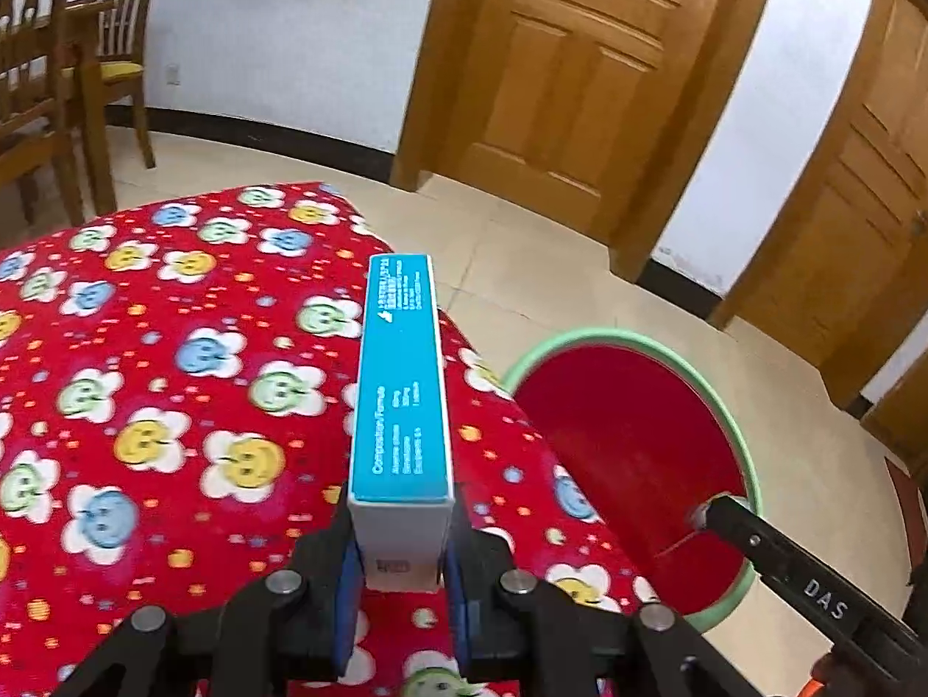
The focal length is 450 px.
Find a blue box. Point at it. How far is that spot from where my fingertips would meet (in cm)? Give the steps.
Where the fingertips would meet: pixel (406, 498), depth ≈ 13.1 cm
Blue box: pixel (402, 394), depth ≈ 9.1 cm
Forward = object depth - fingertip depth = 9.1 - 13.1 = -4.0 cm
Right of the fingertips ≈ -0.1 cm
Down from the fingertips ≈ -3.2 cm
Total distance = sqrt(forward^2 + right^2 + down^2) = sqrt((-4.0)^2 + (-0.1)^2 + (-3.2)^2) = 5.1 cm
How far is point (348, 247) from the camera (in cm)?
31.6
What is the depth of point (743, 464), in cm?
29.7
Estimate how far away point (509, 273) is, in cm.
136.2
